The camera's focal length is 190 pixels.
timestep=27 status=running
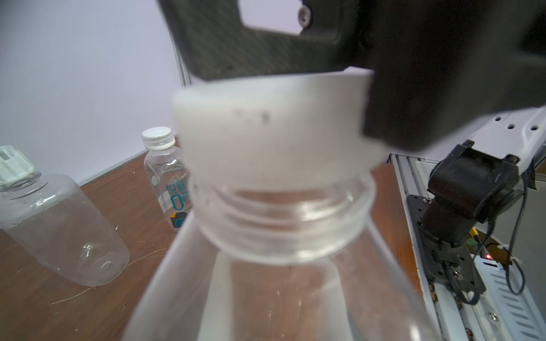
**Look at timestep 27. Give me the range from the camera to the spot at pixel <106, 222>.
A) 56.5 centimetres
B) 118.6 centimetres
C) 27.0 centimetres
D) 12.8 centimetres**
C)

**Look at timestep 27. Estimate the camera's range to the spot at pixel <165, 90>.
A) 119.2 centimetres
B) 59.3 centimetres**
B)

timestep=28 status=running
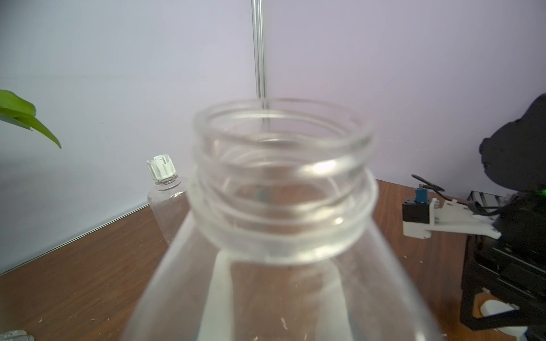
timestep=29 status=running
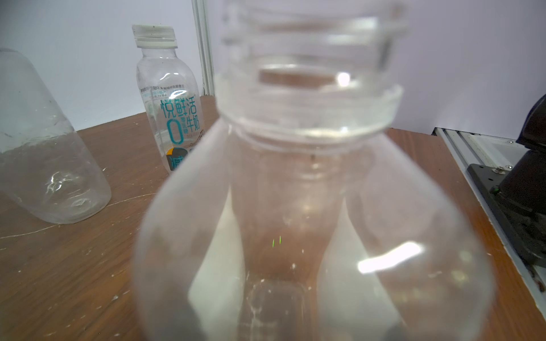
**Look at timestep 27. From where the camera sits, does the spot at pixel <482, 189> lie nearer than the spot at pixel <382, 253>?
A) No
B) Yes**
B)

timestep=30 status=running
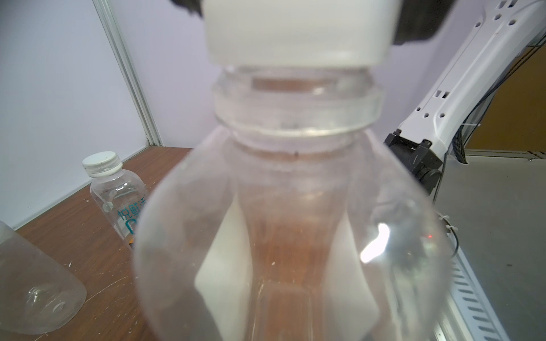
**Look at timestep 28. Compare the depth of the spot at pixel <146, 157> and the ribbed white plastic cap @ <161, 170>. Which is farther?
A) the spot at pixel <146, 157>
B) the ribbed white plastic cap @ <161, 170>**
A)

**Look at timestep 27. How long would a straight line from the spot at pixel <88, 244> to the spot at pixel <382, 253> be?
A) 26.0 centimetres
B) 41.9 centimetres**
B)

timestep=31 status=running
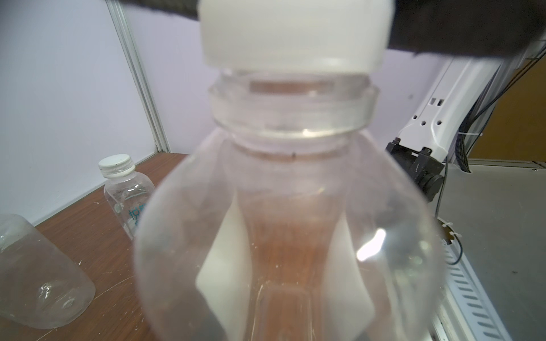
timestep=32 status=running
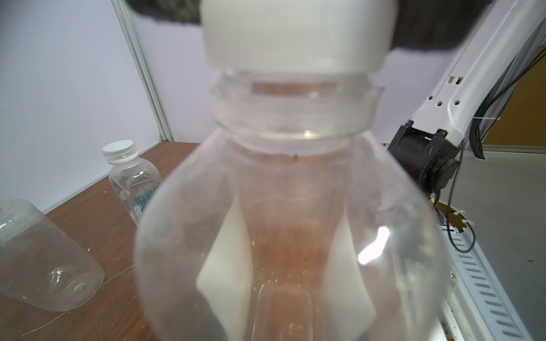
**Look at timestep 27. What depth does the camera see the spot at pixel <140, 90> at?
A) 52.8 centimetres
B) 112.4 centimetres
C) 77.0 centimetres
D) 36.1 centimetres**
A)

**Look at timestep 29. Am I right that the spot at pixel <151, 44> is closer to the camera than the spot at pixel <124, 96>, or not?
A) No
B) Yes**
B)

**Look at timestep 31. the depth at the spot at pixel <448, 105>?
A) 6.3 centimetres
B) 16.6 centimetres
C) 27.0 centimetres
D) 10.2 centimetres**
C)

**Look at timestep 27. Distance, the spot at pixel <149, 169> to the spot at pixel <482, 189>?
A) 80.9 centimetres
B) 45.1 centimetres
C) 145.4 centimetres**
B)

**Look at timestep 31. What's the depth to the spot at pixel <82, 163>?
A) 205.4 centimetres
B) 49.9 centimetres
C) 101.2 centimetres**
B)

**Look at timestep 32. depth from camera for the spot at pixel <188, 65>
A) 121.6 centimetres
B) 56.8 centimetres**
B)

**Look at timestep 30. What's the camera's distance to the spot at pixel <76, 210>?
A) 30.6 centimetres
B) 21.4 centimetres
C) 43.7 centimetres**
C)

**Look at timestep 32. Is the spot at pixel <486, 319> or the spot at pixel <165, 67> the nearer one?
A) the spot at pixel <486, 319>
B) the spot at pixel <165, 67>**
A)

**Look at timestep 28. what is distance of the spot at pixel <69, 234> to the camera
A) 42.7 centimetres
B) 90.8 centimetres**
A)

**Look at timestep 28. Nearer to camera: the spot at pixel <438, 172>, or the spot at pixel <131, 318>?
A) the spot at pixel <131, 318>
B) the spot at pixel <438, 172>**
A)

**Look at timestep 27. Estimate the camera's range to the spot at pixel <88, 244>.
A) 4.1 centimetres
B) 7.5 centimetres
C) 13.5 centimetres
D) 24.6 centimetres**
D)

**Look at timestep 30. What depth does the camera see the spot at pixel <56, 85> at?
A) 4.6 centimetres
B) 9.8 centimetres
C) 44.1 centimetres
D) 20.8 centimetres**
C)

